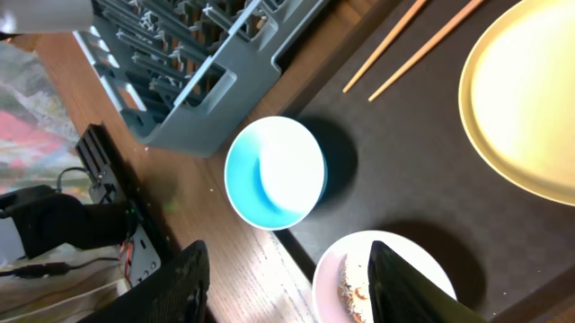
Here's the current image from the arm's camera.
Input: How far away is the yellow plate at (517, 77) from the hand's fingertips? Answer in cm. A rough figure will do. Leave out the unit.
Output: 28
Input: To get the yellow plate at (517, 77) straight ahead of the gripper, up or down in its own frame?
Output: up
